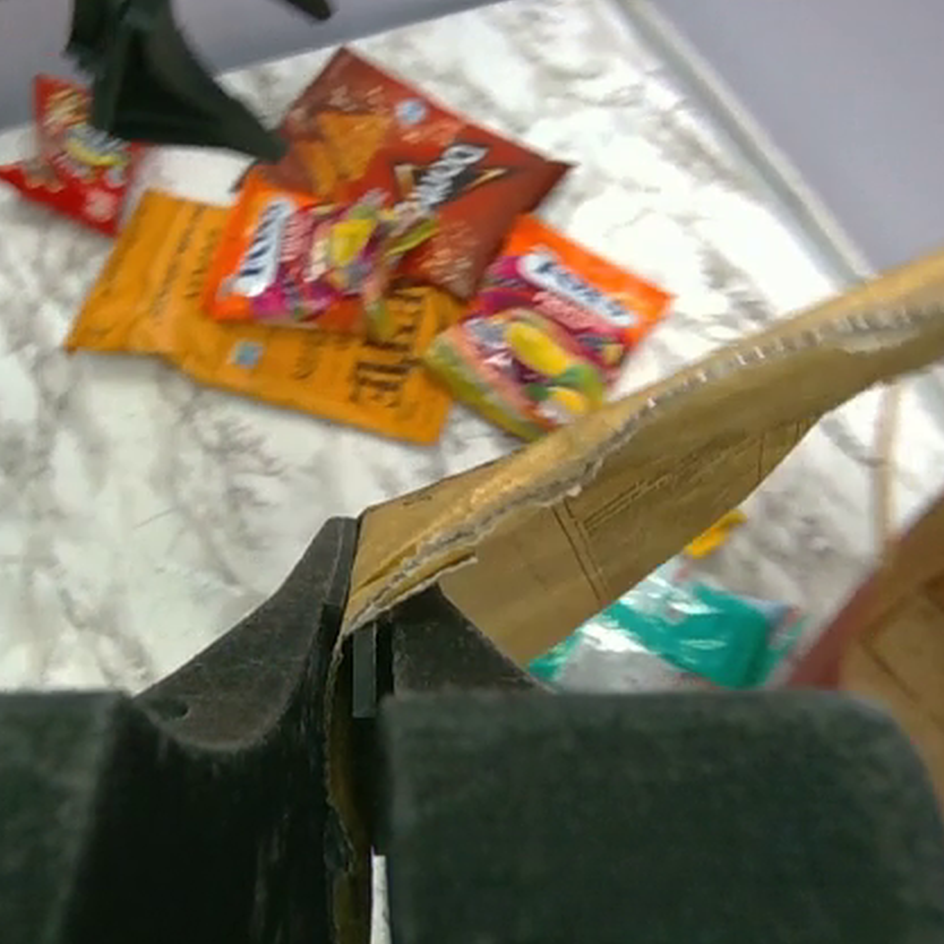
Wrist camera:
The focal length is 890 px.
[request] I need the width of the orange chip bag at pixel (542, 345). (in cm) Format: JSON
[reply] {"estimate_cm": 11.5}
